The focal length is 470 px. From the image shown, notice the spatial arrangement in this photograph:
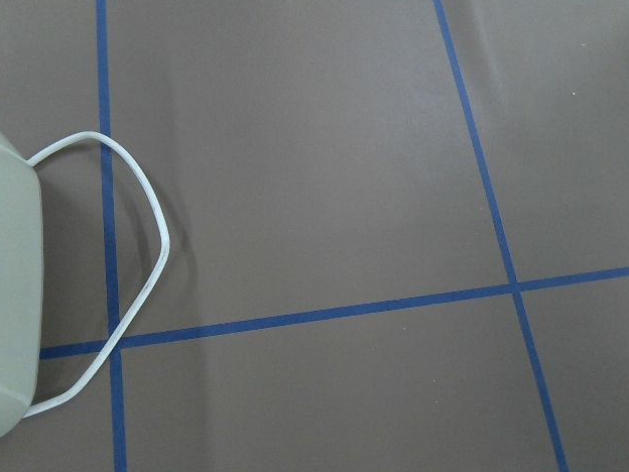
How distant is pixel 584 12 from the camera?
2.075 feet

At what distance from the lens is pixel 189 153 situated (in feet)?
1.560

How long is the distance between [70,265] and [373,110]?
1.152ft

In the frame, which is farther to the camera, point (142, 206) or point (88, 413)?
point (142, 206)

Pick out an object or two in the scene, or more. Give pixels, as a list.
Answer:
- white cable (147,289)

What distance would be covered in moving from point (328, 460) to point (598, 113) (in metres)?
0.523

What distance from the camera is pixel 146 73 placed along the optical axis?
491mm

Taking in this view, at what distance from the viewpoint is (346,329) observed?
0.457 meters

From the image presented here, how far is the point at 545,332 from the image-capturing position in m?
0.495

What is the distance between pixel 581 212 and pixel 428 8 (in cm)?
30.9

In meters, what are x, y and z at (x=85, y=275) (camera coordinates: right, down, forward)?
(-0.209, 0.036, 0.426)

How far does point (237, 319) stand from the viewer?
44.0 centimetres

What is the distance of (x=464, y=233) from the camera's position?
509 millimetres

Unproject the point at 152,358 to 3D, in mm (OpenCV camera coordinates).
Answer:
(-145, 110, 418)

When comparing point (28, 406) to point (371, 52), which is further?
point (371, 52)

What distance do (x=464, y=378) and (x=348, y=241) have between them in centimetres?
17.8

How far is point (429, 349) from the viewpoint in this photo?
0.466 metres

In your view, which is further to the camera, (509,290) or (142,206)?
(509,290)
